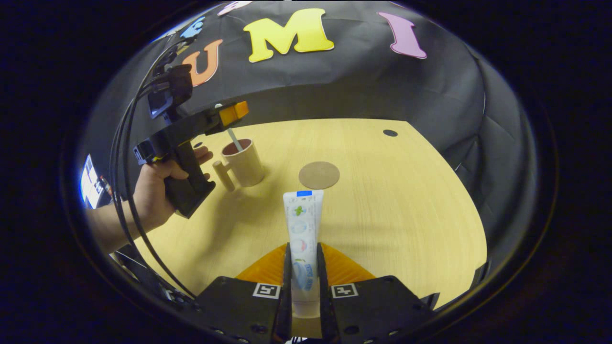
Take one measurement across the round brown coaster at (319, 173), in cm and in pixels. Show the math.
Actual size ≈ 9.0 cm
Edge pixels: (299, 175), (339, 175)
Apparent size = 339 - 299 = 40 px
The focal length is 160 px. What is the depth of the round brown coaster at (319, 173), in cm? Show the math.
Distance = focal length · actual size / apparent size = 160 · 9.0 / 40 = 36.0 cm
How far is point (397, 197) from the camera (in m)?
0.27
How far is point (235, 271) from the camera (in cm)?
20.7
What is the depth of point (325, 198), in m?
0.30
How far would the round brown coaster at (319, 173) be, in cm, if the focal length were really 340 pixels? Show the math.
Distance = focal length · actual size / apparent size = 340 · 9.0 / 40 = 76.5 cm
